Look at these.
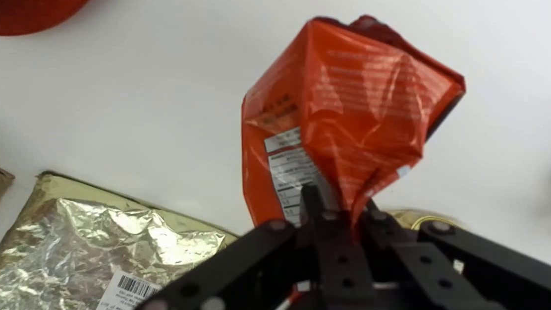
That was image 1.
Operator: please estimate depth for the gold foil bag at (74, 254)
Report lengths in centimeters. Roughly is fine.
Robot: 40
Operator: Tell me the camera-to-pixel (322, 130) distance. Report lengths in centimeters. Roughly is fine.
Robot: 13
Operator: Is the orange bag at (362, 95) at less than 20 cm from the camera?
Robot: yep
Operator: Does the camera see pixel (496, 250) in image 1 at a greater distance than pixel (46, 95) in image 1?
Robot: nope
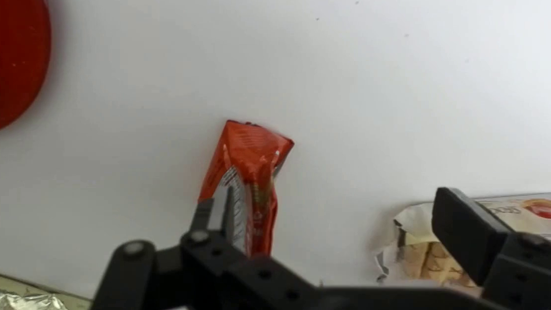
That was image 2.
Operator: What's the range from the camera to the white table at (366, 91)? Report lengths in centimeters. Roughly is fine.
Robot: 34
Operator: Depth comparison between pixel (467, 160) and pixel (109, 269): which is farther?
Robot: pixel (467, 160)
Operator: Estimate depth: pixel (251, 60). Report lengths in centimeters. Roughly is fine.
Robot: 32
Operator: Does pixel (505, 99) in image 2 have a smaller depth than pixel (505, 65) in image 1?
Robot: nope
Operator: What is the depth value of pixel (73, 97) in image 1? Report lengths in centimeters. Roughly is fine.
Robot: 33
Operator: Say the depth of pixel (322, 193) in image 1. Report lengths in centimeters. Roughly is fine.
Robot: 15
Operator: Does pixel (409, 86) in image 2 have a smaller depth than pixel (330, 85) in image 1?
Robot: nope
